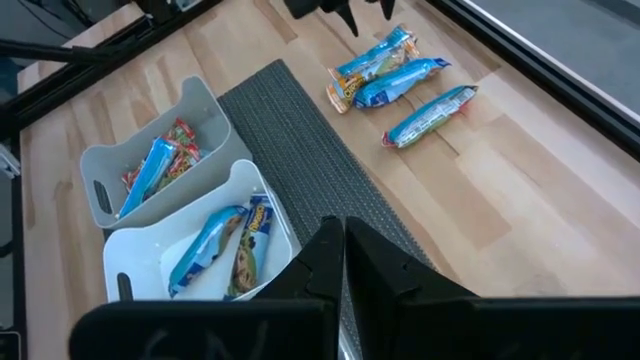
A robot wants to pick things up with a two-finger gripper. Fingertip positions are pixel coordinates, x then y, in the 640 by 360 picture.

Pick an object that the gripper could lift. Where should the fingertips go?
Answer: [[414, 108], [441, 135]]

